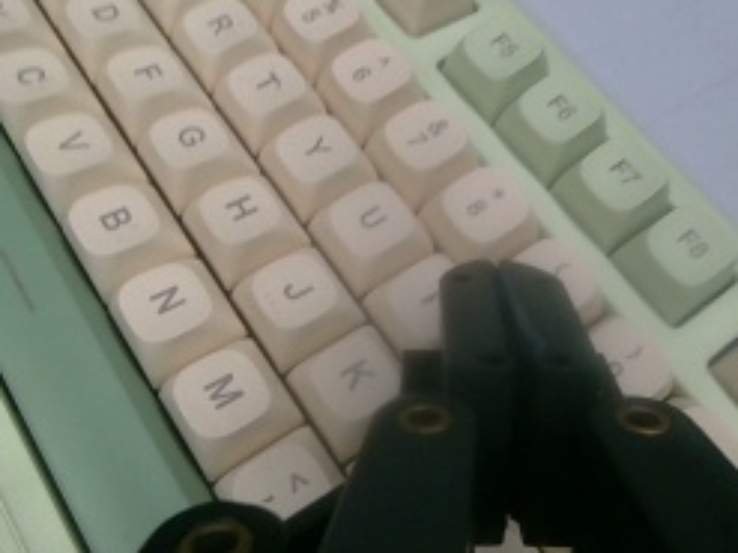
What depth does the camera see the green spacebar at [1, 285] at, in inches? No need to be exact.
4 inches
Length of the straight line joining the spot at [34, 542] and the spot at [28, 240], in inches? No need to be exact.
2 inches
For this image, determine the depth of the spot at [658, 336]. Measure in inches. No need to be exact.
5 inches
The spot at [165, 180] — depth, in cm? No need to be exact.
13 centimeters
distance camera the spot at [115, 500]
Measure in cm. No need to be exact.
10 centimeters
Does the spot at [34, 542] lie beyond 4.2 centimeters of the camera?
Yes
